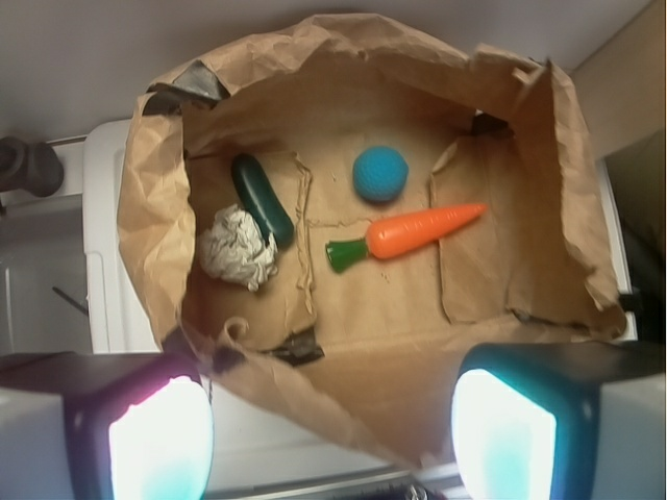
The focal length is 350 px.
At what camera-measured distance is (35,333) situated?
27.5cm

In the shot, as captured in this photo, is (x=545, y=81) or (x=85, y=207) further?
(x=85, y=207)

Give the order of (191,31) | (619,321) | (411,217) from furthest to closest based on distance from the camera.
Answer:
(411,217) → (191,31) → (619,321)

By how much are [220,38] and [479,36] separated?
0.564 feet

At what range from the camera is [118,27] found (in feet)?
0.622

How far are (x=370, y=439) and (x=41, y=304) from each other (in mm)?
295

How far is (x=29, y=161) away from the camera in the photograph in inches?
10.38

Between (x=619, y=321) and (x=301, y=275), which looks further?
(x=301, y=275)

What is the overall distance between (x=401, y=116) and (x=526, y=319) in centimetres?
18.2

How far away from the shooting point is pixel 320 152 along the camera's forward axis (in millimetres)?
281

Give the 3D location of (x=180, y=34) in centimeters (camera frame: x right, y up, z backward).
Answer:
(-8.3, 13.5, -20.2)

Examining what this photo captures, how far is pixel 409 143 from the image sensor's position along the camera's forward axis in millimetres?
281

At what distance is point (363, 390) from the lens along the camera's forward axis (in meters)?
0.216

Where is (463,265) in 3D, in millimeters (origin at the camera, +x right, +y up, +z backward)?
(115, -8, -269)

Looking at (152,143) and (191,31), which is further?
(191,31)

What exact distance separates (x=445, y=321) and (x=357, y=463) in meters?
0.128

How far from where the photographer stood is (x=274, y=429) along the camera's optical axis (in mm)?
261

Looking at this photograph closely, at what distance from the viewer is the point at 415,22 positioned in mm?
210

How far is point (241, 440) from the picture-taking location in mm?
259

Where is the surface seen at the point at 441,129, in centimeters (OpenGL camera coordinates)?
(10.3, 10.3, -27.9)

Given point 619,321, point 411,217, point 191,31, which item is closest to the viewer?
point 619,321

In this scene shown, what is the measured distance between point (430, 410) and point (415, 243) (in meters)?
0.118

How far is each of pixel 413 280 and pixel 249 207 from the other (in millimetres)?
137
